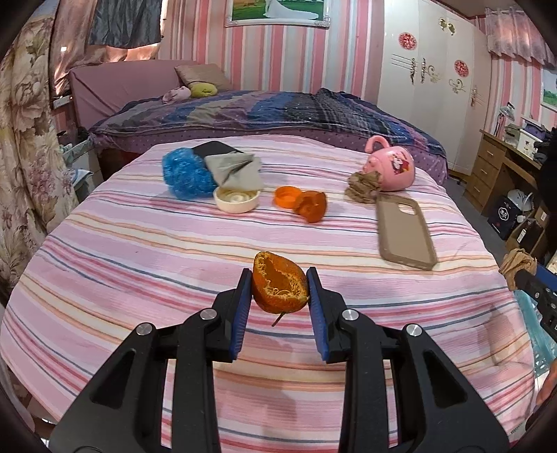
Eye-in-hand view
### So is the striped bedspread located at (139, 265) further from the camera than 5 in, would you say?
Yep

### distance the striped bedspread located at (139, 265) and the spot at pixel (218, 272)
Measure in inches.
Approx. 3.4 in

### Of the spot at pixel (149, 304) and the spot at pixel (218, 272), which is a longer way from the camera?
The spot at pixel (218, 272)

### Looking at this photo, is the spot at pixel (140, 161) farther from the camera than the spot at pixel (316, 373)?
Yep

